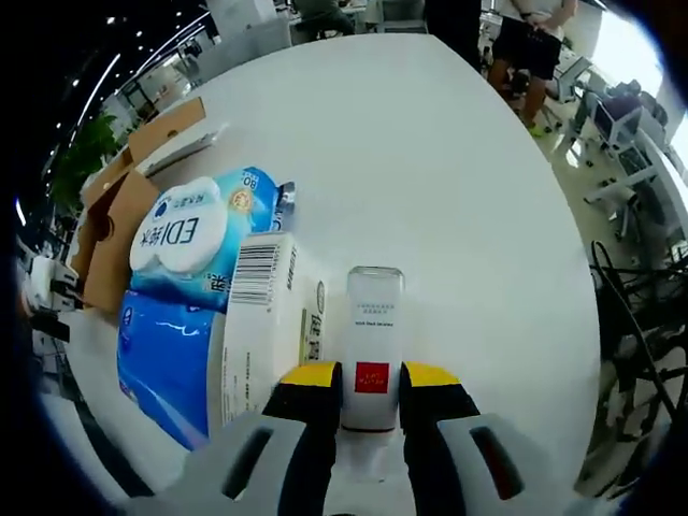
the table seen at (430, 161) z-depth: 18 centimetres.
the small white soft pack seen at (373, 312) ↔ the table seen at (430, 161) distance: 14 centimetres.
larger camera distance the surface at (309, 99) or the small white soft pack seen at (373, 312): The surface at (309, 99).
